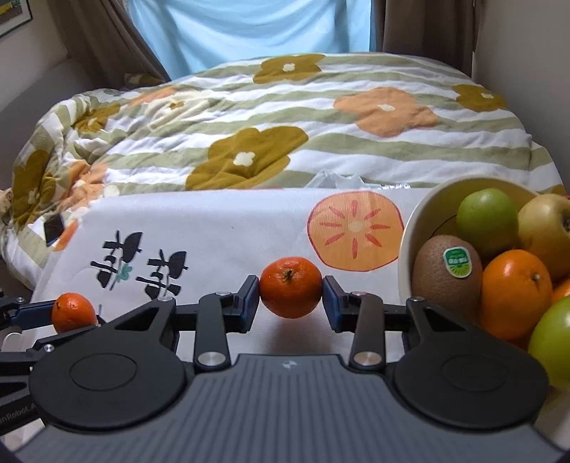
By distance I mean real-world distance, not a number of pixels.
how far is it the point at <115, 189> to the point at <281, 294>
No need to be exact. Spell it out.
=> Seventy-two centimetres.
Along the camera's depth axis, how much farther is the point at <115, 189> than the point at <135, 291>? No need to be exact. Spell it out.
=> Forty-three centimetres.
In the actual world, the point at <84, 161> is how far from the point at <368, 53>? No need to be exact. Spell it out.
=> One hundred twenty centimetres.
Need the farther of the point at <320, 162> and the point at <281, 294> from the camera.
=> The point at <320, 162>.
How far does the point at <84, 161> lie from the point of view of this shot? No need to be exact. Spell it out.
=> Seventy-four centimetres.
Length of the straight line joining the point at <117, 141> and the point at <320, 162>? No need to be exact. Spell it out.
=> Seventy-six centimetres.
